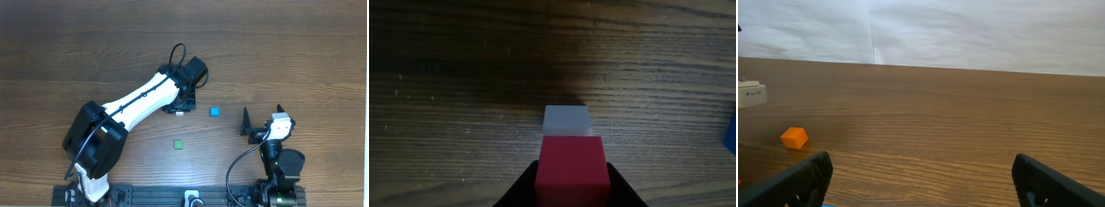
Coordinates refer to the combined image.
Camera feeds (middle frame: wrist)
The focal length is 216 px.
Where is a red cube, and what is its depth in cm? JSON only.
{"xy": [572, 154], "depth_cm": 8.2}
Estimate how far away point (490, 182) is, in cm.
15.6
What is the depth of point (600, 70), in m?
0.127
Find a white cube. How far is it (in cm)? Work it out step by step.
Pixel: (568, 119)
Edges: (543, 120), (590, 120)
Apparent size = 590 - 543 = 47 px
Physical size ~ 2.5 cm
Distance = focal length * physical size / apparent size = 216 * 2.5 / 47 = 11.5 cm
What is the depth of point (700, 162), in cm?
15.7
